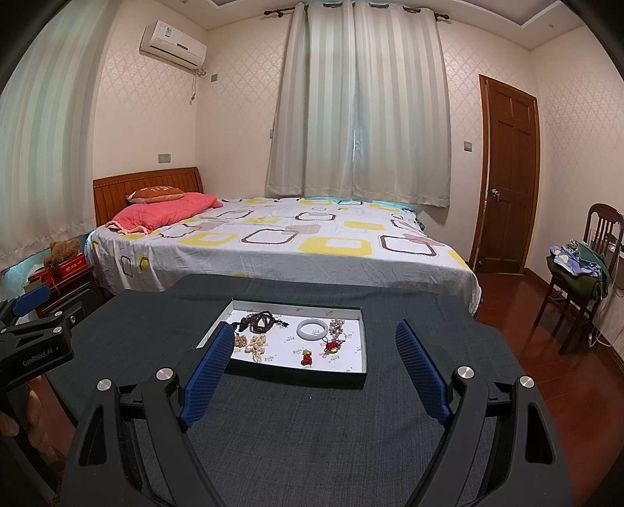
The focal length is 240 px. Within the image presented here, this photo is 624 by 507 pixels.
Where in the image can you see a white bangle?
(312, 328)

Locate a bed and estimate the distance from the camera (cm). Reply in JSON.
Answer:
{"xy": [273, 242], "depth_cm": 94.8}

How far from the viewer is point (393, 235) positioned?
1.05 meters

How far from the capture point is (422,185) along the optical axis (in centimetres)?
188.8

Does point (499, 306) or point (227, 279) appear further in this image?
point (499, 306)

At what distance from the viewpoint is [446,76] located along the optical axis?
4.845 ft

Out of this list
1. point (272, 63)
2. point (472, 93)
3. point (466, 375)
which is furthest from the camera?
point (272, 63)

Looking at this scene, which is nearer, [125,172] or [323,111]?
[125,172]

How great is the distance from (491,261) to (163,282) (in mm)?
2779

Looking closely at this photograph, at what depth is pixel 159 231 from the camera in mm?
1154

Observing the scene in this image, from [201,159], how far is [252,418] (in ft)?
8.57

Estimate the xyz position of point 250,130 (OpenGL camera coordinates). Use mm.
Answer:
(-632, 1298, -2057)

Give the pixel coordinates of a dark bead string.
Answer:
(260, 321)

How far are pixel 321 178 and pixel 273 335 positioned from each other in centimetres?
177.6

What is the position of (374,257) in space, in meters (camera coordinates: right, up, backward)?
(0.197, 0.014, -0.767)

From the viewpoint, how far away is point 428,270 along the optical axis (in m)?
0.72

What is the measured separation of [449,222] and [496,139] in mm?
1038

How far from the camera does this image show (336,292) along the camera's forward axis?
0.72 m

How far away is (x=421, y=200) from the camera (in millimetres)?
1935

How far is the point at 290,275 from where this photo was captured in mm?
810

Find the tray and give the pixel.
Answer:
(360, 339)

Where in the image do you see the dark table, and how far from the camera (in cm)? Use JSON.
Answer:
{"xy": [312, 429], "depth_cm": 29.5}
